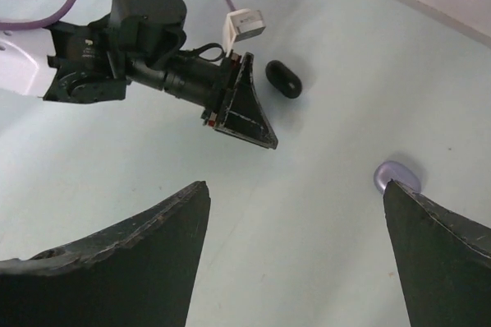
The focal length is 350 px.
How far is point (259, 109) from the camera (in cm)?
45.1
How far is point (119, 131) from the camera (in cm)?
52.1
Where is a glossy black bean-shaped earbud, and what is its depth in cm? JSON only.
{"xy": [283, 79], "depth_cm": 50.7}
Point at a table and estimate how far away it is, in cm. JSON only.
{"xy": [295, 188], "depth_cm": 48.3}
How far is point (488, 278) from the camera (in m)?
0.07
